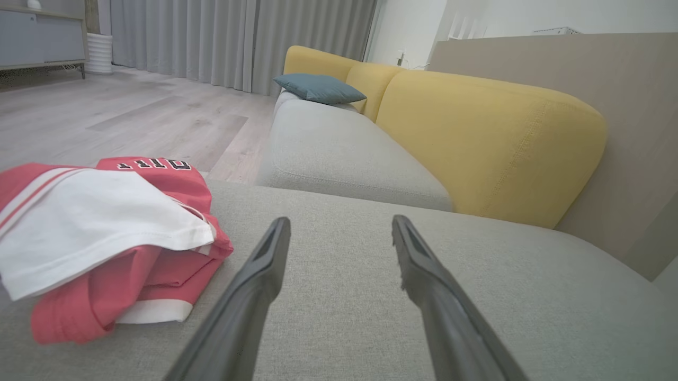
- How far is the teal pillow at (319, 88) from where the picture was taken?
(A) 164 centimetres (B) 319 centimetres
- (A) 164 centimetres
- Which is nearer to us in this shot, the point at (99, 320) or the point at (372, 110)?
(A) the point at (372, 110) (B) the point at (99, 320)
- (B) the point at (99, 320)
- How far from the camera would you say the point at (443, 45) is?
(A) 287 centimetres (B) 160 centimetres
- (B) 160 centimetres
- what depth is the point at (426, 65) at
(A) 556 centimetres (B) 100 centimetres (C) 314 centimetres (D) 177 centimetres
- (D) 177 centimetres
- Could you estimate how far the point at (413, 212) is from the camera?
(A) 84 centimetres (B) 30 centimetres (C) 18 centimetres (D) 50 centimetres
- (D) 50 centimetres
- Distance of the point at (134, 306) from the lens?
(A) 11 centimetres (B) 6 centimetres (C) 20 centimetres
- (C) 20 centimetres
- How much distance separates the camera from the point at (298, 121)?
(A) 250 centimetres (B) 159 centimetres (C) 64 centimetres (D) 101 centimetres
- (D) 101 centimetres
